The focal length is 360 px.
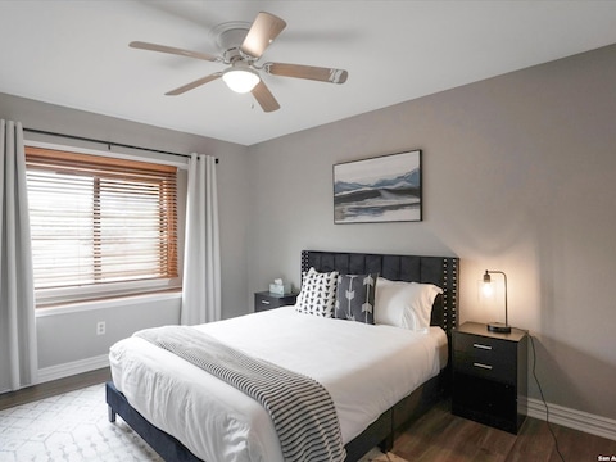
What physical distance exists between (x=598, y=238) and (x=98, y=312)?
4.21m

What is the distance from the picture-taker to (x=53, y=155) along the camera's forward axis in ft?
11.1

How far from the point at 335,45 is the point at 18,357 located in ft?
11.5

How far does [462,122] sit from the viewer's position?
10.1 ft

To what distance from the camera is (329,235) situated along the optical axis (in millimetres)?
4027

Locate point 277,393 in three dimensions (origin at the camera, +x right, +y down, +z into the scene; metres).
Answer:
(-0.14, 0.74, 1.65)

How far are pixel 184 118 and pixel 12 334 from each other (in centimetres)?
250

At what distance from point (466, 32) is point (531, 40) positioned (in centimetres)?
47

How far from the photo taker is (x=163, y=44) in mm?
2232

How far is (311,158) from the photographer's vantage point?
4.19 m

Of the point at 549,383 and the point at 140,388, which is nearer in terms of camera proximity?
the point at 140,388

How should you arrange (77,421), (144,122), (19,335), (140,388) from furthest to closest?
(144,122)
(19,335)
(77,421)
(140,388)

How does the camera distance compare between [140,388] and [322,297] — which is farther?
[322,297]

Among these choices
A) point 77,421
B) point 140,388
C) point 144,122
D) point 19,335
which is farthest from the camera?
point 144,122

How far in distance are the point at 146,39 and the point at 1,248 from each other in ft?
7.07

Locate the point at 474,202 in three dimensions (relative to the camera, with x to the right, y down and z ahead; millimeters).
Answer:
(1327, -233, 3043)

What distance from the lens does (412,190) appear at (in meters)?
3.37

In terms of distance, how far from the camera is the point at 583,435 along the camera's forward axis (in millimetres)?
2517

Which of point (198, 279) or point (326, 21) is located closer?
point (326, 21)

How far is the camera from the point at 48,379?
3.15m

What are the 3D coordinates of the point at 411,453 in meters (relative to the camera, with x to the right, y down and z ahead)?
(0.61, 1.34, 2.24)

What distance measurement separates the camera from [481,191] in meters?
3.00

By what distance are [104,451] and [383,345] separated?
1.87 meters
